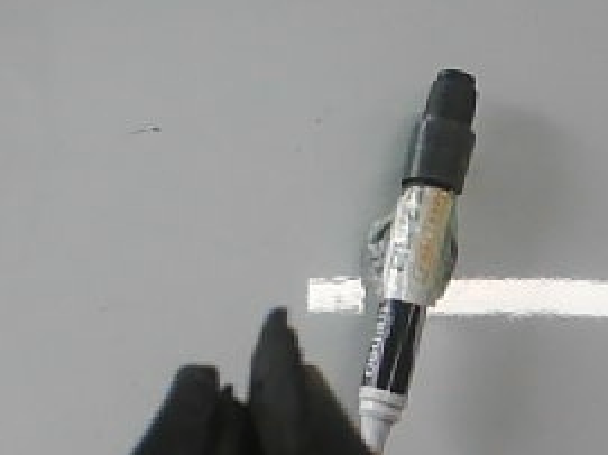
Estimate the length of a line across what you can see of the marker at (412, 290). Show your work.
Physical size ≈ 11.9 cm
Edges: (387, 435), (452, 71)
Size in pixels = sqrt((452 - 387)^2 + (435 - 71)^2) = 370 px
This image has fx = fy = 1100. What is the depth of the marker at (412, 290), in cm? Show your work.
Depth = focal length * physical size / size in pixels = 1100 * 11.9 / 370 = 35.4 cm
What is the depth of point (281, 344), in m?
0.126
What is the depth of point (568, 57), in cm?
38.5
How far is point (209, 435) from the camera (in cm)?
10.8
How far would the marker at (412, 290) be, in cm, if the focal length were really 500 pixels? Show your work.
Depth = focal length * physical size / size in pixels = 500 * 11.9 / 370 = 16.1 cm
